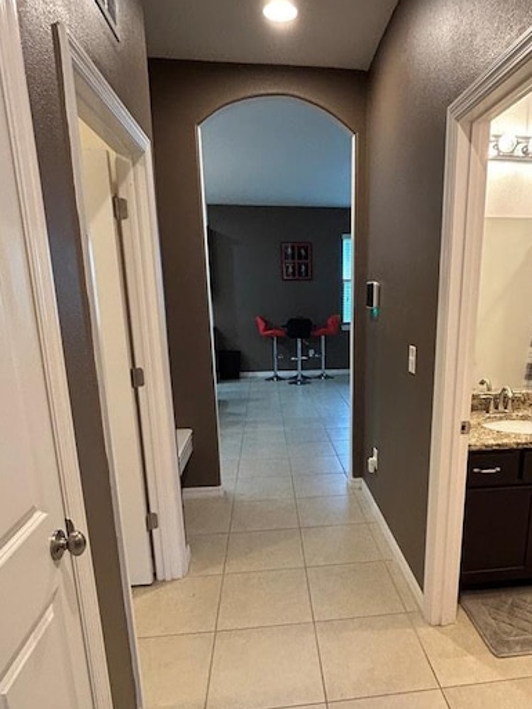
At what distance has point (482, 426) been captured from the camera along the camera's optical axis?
2269 mm

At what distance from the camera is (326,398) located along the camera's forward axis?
6.60 meters

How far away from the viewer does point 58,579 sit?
1.11 meters

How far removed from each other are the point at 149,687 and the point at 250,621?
0.50m

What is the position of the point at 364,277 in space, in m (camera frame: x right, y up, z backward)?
(0.71, 0.52, -3.35)

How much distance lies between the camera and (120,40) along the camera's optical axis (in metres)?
1.96

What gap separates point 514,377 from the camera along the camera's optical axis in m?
2.60

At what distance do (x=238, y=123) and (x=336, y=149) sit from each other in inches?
43.6

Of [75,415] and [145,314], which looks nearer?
[75,415]

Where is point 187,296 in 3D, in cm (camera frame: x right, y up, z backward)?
(-49, 36, -336)

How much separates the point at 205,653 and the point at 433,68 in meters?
2.60

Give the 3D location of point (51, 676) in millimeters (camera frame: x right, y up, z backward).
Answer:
(-465, -716, -1050)

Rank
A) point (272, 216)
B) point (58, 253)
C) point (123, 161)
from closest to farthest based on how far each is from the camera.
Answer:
point (58, 253) < point (123, 161) < point (272, 216)

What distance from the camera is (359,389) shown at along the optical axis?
3.48m

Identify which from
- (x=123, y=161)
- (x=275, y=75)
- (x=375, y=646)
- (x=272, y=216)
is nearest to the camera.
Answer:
(x=375, y=646)

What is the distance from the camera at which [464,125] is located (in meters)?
1.71

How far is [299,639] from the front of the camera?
1987 mm

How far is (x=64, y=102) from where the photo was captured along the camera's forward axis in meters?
1.36

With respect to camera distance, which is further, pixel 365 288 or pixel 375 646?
pixel 365 288

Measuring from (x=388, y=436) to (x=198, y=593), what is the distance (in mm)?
1359

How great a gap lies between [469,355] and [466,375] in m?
0.08

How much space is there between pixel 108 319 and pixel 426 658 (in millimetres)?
2007
